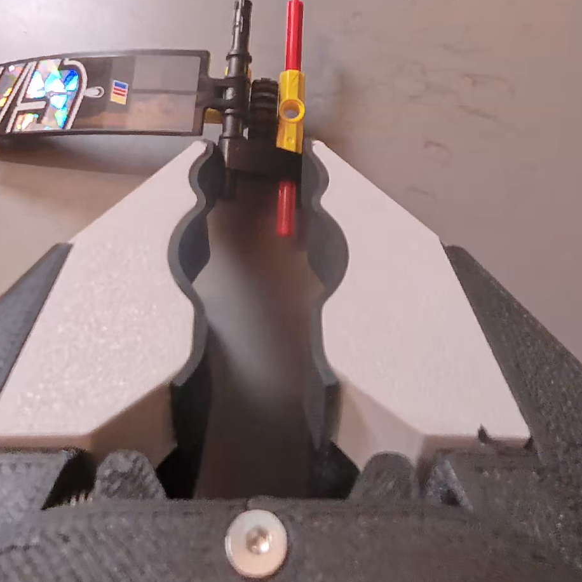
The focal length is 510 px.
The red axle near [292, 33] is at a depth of 5.4 in.
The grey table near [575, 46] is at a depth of 5.9 in.
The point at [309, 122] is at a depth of 6.0 in.
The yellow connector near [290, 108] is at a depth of 5.5 in.
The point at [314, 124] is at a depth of 6.0 in.
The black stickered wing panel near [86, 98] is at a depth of 5.1 in.
